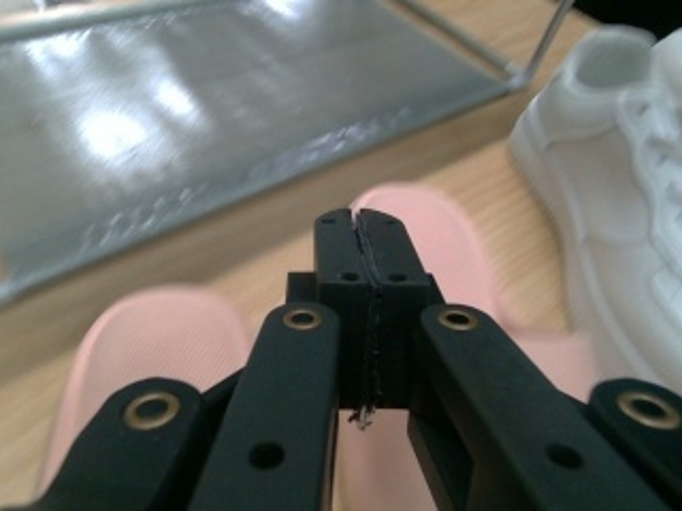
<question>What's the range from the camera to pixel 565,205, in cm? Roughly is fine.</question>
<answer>31 cm, roughly.</answer>
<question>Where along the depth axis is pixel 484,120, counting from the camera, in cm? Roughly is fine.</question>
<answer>Roughly 40 cm from the viewpoint.</answer>
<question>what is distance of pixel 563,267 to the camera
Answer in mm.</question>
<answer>312 mm or so.</answer>
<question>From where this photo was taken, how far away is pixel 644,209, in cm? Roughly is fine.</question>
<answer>Close to 25 cm.</answer>
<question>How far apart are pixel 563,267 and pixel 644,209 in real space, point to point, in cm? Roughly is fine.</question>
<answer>The distance is about 7 cm.</answer>
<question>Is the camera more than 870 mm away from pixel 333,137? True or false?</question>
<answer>False</answer>
